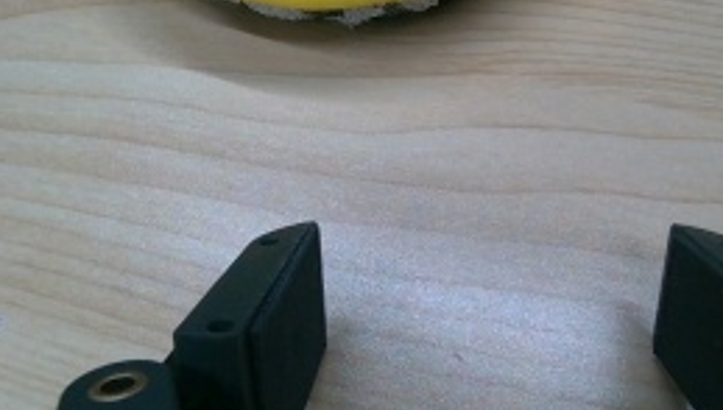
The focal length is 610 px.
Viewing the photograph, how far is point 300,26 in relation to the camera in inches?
5.97

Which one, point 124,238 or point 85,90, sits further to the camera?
point 85,90

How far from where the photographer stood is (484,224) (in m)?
0.118

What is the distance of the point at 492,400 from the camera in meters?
0.100

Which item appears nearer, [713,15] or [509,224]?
[509,224]

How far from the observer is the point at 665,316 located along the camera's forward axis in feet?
0.296

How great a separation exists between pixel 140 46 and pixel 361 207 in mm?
70

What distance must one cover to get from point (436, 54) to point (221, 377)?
9.9cm

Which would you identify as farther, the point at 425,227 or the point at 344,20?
the point at 344,20

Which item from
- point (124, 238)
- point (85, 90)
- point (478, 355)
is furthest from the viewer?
point (85, 90)

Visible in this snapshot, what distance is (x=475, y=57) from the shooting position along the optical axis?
0.141 meters

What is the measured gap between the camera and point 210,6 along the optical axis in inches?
6.23

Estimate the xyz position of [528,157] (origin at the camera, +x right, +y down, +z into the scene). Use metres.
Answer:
(0.035, -0.010, 0.125)

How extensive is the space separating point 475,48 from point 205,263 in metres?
0.077

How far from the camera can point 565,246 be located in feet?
0.373

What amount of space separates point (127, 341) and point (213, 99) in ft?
0.186

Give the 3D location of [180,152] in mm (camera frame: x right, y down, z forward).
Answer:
(-37, -11, 135)

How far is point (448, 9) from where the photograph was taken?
151 mm

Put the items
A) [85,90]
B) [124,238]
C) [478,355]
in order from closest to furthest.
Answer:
[478,355], [124,238], [85,90]

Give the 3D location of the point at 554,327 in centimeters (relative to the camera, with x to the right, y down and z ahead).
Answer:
(3.5, 2.2, 10.5)

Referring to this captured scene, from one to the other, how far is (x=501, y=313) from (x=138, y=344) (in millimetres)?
65

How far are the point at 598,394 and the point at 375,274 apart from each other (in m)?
0.046

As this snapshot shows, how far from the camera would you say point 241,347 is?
0.218ft
